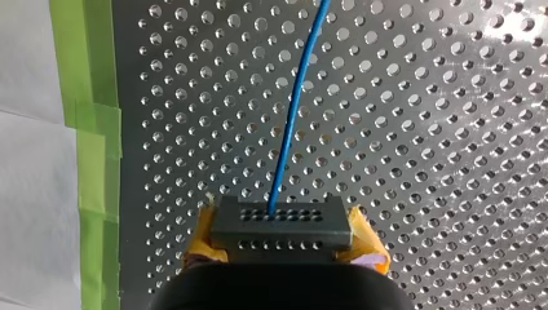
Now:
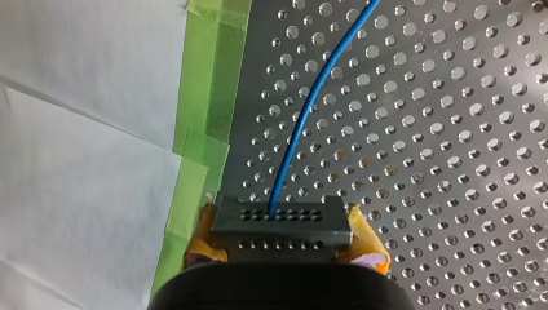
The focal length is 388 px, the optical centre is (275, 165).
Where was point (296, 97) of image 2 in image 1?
[175, 48]
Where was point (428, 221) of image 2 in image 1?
[323, 152]
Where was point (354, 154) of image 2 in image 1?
[243, 98]
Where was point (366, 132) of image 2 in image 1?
[249, 74]
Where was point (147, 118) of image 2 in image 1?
[32, 94]
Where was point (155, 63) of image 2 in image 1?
[26, 35]
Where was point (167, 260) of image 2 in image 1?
[88, 238]
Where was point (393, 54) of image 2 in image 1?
out of view
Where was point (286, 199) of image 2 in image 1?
[188, 155]
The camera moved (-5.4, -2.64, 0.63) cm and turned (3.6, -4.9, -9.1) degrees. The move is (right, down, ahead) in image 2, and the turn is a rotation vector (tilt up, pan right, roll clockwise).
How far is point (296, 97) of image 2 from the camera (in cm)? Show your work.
In image 1: (175, 48)
Lens distortion: small
Without the rotation = (175, 48) rotated by (-3.6, 4.9, 9.1) degrees = (228, 64)
Parallax in x = 228 − 296 = -68 px
Pixels from centre = 228 − 275 = -47 px
Depth = (focal length × move right − pixels from centre × move ahead) ÷ parallax = (388 × (-5.4) − (-47) × 0.63) ÷ (-68) = (-2095.2 − (-29.61)) ÷ (-68) = -2065.59 ÷ (-68) = 30.4 cm
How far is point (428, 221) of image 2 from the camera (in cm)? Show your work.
In image 1: (323, 152)
Lens distortion: small
Without the rotation = (323, 152) rotated by (-3.6, 4.9, 9.1) degrees = (357, 187)
Parallax in x = 357 − 428 = -71 px
Pixels from centre = 357 − 275 = 82 px
Depth = (focal length × move right − pixels from centre × move ahead) ÷ parallax = (388 × (-5.4) − 82 × 0.63) ÷ (-71) = (-2095.2 − 51.66) ÷ (-71) = -2146.86 ÷ (-71) = 30.2 cm
